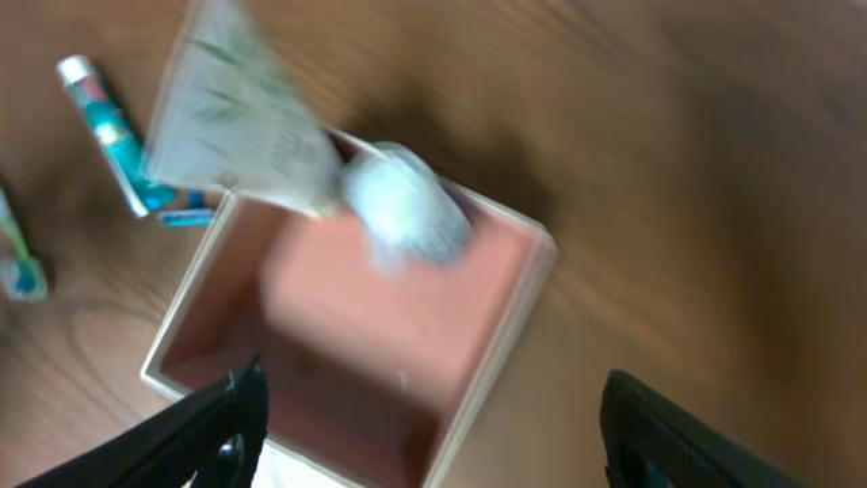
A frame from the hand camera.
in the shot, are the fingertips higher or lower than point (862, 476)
higher
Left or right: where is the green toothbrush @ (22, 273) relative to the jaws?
left
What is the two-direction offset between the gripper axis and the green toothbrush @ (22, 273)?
left by 0.328 m; down by 0.096 m
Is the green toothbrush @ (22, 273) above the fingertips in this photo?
yes
